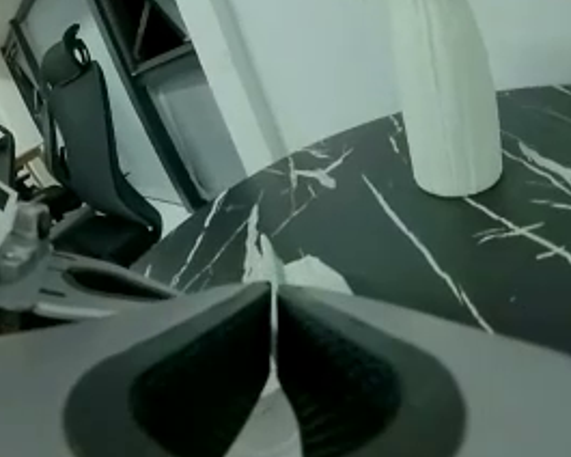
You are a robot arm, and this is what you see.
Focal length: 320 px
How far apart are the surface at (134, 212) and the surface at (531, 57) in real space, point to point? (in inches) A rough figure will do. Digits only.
45
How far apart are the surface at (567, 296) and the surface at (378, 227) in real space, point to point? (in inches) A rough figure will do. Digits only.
7
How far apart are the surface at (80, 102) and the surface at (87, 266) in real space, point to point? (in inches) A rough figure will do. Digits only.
41
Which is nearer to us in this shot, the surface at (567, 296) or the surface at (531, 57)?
surface at (567, 296)
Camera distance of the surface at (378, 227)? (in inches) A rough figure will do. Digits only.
12
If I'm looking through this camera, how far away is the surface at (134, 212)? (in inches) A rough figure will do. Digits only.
42
